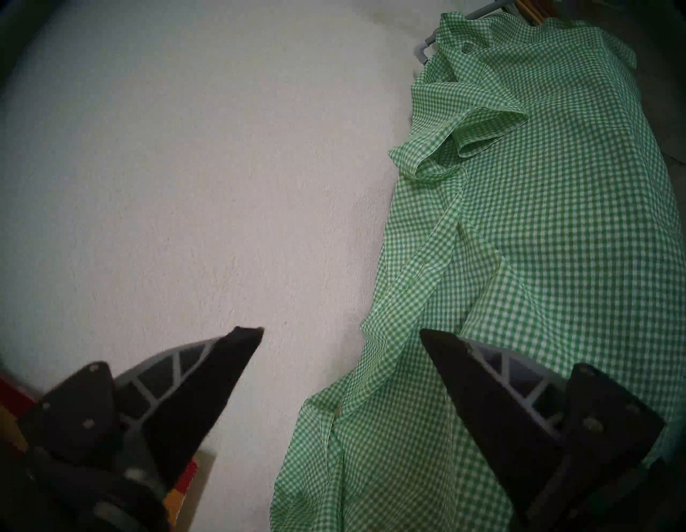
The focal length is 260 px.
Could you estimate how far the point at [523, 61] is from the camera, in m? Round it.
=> ~0.28m
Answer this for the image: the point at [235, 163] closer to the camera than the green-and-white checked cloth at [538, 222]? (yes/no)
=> no
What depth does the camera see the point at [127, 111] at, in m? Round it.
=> ~0.22m
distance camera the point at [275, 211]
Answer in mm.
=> ~313mm
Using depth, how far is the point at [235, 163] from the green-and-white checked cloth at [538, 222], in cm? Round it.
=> ~31cm
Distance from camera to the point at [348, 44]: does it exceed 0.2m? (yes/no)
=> yes
